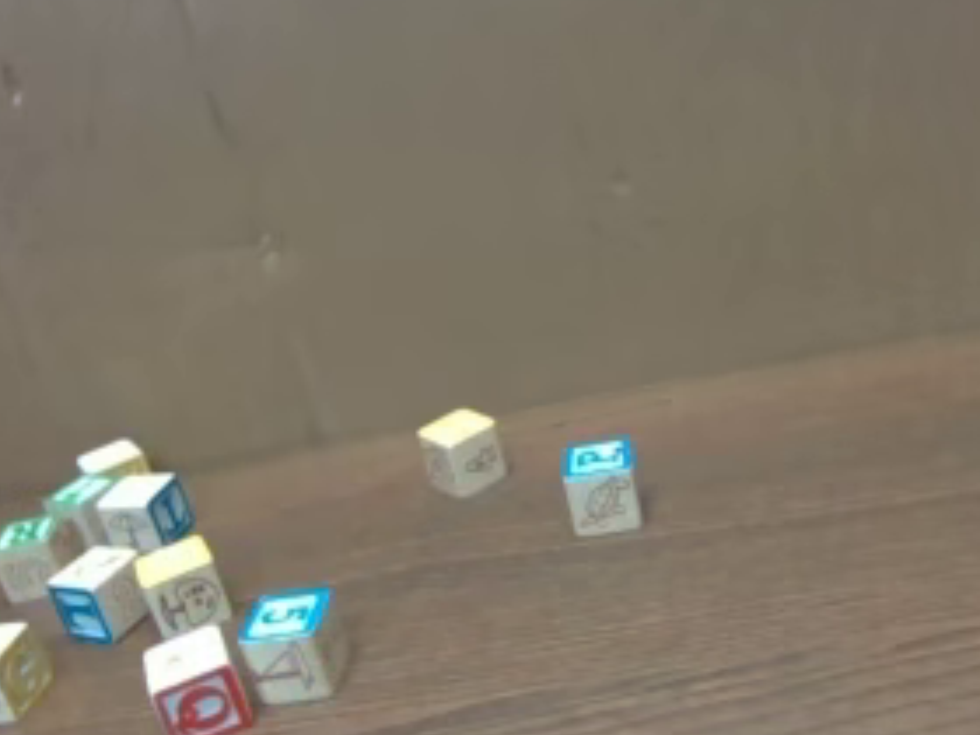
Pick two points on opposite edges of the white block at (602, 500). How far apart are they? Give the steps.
True size ≈ 4.1 cm
Endpoints: (595, 441), (606, 534)
Size in the image = √((606 - 595)² + (534 - 441)²) = 94 px
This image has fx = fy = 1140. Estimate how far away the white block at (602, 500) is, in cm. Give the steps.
Depth = focal length × true size / size in the image = 1140 × 4.1 / 94 = 49.7 cm
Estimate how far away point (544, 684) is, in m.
0.409
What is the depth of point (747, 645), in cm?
40.5
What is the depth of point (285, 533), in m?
0.557
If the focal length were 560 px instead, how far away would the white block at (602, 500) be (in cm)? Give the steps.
Depth = focal length × true size / size in the image = 560 × 4.1 / 94 = 24.4 cm
